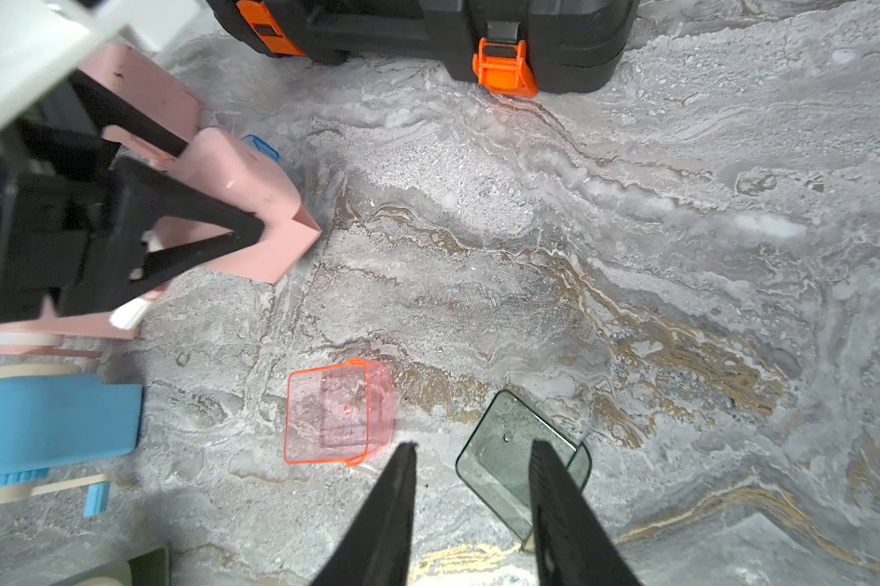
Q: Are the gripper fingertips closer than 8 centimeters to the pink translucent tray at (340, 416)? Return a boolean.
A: false
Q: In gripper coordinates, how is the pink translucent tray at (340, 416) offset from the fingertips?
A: left by 9.5 centimeters, down by 11.2 centimeters and forward by 11.3 centimeters
